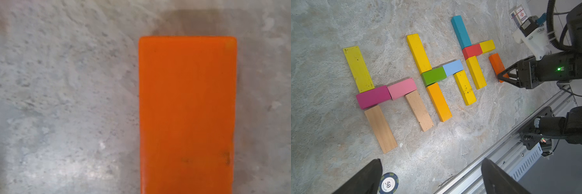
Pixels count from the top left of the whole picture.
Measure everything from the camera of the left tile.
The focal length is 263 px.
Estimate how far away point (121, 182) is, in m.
0.103
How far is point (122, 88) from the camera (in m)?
0.095
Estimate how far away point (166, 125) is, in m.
0.078
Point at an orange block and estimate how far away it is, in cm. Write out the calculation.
Pixel: (188, 135)
Endpoints: (140, 174), (232, 174)
Apparent span = 232 - 140 = 92 px
Physical span ≈ 2.8 cm
Distance from the camera = focal length × physical span / apparent span = 263 × 2.8 / 92 = 8.0 cm
